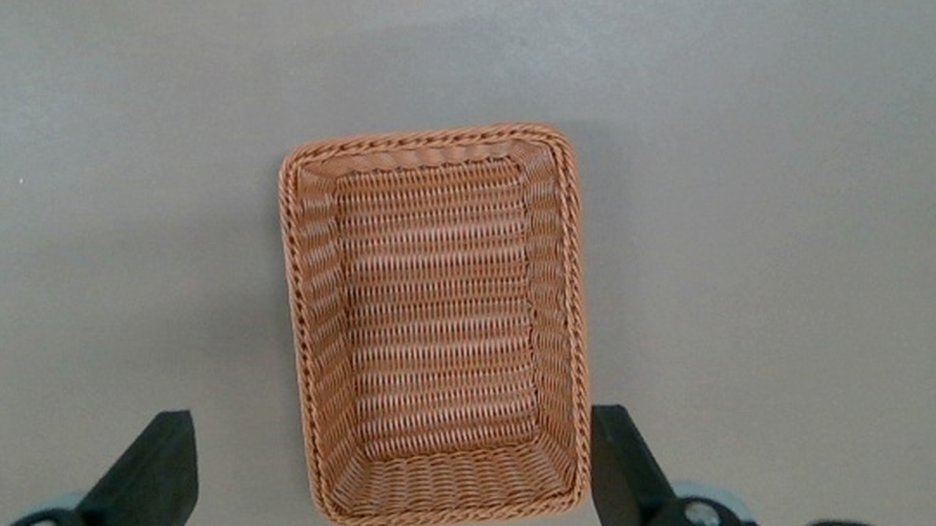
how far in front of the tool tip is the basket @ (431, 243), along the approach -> 44.1 cm.
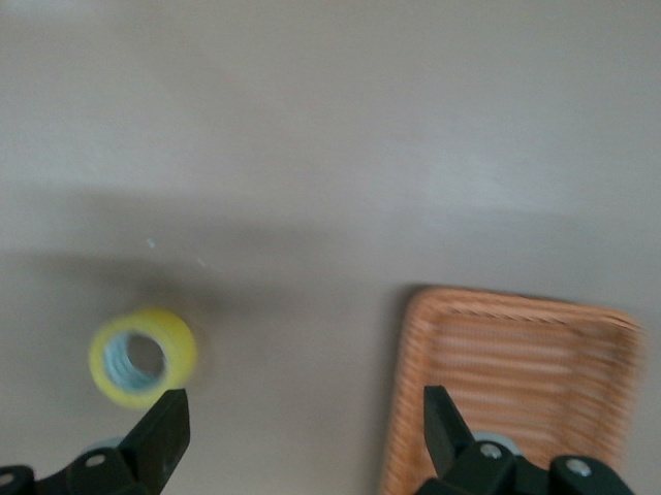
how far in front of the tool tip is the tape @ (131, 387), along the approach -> 29.3 cm.
